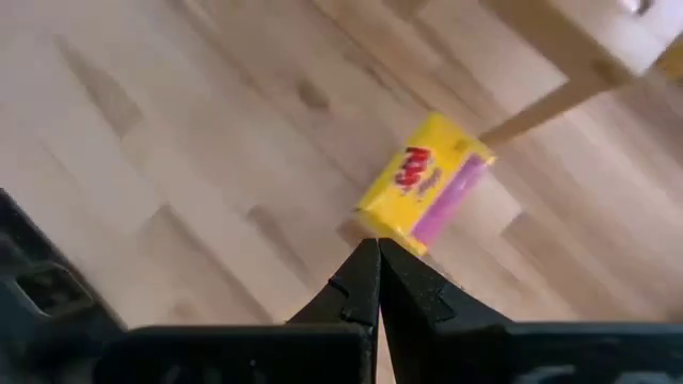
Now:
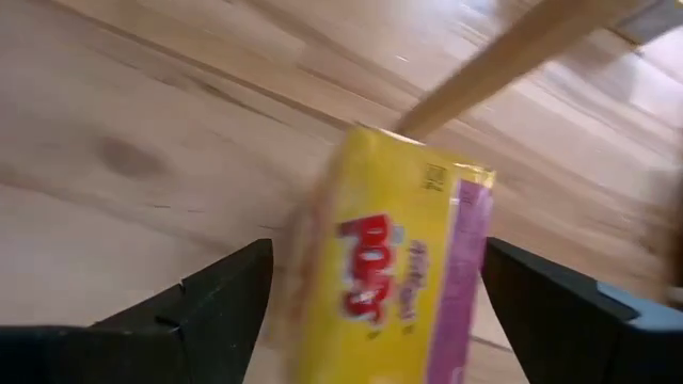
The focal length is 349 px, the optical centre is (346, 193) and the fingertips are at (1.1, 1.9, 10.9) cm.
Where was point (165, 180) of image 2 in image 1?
[325, 116]
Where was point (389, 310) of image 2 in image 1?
[413, 189]
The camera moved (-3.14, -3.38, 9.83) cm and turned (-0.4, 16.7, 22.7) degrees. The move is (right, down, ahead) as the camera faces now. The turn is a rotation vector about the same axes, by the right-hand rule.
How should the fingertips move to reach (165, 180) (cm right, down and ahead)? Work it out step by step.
Match in image 1: (325, 116)
Lens distortion: small
Without the rotation = (325, 116) rotated by (0.4, -16.7, -22.7) degrees = (189, 144)
Shift in y = 144 - 180 = -36 px
Pixels from centre = 144 - 193 = -49 px
Depth = (focal length · move down - pixels from centre · move ahead) / shift = (349 · (-3.38) - (-49) · 9.83) / (-36) = (-1179.62 - (-481.67)) / (-36) = -697.95 / (-36) = 19.4 cm
Right of the camera = (x - centre x) · depth / focal length = (165 - 346) · 19.4 / 349 = -10.1 cm
Down from the camera = (y - centre y) · depth / focal length = (180 - 193) · 19.4 / 349 = -0.7 cm
From the fingertips = (right, down, depth) - fingertips = (-10.1, -0.7, 19.4) - (1.1, 1.9, 10.9) = (-11.2, -2.6, 8.5) cm
Would the fingertips close on that exact spot? no
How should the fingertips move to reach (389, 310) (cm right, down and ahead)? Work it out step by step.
Match in image 1: (413, 189)
Lens distortion: small
Without the rotation = (413, 189) rotated by (0.4, -16.7, -22.7) degrees = (306, 181)
Shift in y = 181 - 310 = -129 px
Pixels from centre = 181 - 193 = -12 px
Depth = (focal length · move down - pixels from centre · move ahead) / shift = (349 · (-3.38) - (-12) · 9.83) / (-129) = (-1179.62 - (-117.96)) / (-129) = -1061.66 / (-129) = 8.2 cm
Right of the camera = (x - centre x) · depth / focal length = (389 - 346) · 8.2 / 349 = 1.0 cm
Down from the camera = (y - centre y) · depth / focal length = (310 - 193) · 8.2 / 349 = 2.7 cm
From the fingertips = (right, down, depth) - fingertips = (1.0, 2.7, 8.2) - (1.1, 1.9, 10.9) = (-0.1, 0.8, -2.7) cm
Would the fingertips close on that exact spot? maybe
